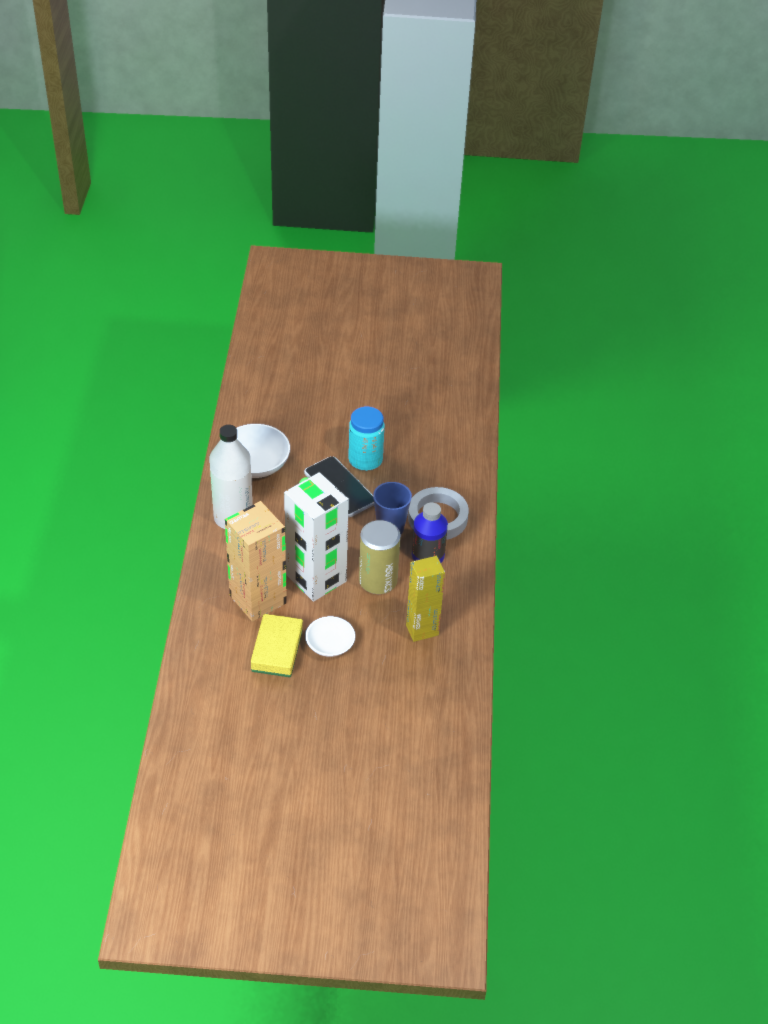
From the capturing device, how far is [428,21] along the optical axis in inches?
124.20

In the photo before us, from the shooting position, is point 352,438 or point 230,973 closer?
point 230,973

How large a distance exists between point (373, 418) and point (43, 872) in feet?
4.034

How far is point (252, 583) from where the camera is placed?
237.0cm

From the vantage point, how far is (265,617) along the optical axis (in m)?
2.412

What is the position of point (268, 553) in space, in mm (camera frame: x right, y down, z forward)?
(-185, 66, 2346)

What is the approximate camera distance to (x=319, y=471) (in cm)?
267.2

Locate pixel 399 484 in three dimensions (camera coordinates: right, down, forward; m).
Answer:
(0.027, -0.048, 2.551)

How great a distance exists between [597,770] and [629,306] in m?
1.657

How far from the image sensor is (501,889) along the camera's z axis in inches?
120.78

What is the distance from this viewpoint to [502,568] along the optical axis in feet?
12.045

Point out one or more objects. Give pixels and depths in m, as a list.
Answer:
- bottle (230,476): 2.478 m
- can (379,557): 2.415 m

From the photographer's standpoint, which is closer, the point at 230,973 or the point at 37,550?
the point at 230,973

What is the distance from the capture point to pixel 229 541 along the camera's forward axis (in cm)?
236.2

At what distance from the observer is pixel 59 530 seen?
3706mm

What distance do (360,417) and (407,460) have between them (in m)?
0.142

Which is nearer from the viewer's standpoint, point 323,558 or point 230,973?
point 230,973

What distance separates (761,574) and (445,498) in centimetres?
136.4
